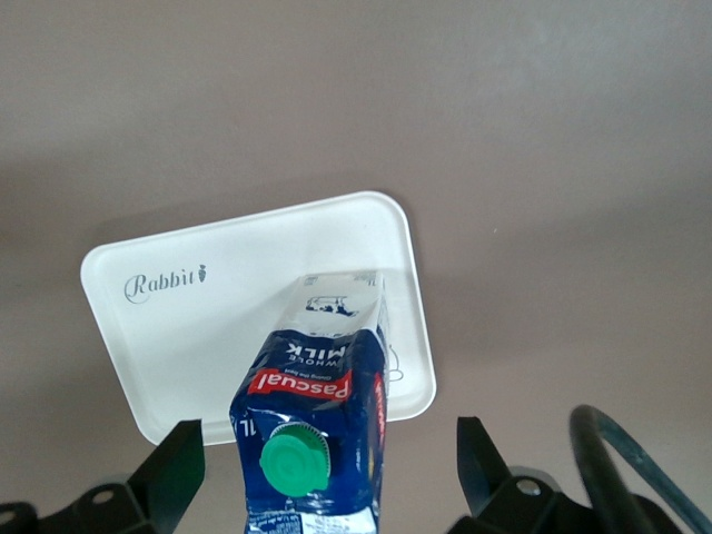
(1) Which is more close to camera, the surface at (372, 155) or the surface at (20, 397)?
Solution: The surface at (372, 155), I think.
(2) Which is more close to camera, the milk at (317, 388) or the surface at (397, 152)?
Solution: The milk at (317, 388), I think.
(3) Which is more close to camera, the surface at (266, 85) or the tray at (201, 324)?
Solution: The surface at (266, 85), I think.
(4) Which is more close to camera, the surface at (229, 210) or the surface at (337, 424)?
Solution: The surface at (337, 424), I think.
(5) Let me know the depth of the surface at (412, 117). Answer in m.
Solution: That's 0.347 metres.
